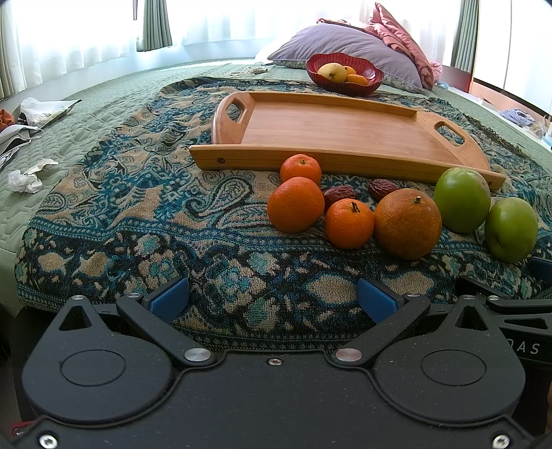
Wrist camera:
Q: Find the distance between pixel 150,151 and pixel 444,250. In mm, please.
A: 307
Q: Measured from the camera, is pixel 136,223 farther than pixel 398,140?
A: No
Q: Distance of pixel 444,250 from the lens in mm?
A: 166
Q: What is the depth value of pixel 230,7 in mm?
A: 1262
